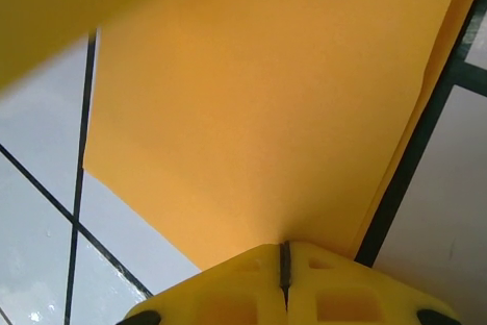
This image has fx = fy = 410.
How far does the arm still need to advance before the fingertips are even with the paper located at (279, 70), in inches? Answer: 0.5
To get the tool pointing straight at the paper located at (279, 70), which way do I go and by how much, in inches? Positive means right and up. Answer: -0.1, 1.7
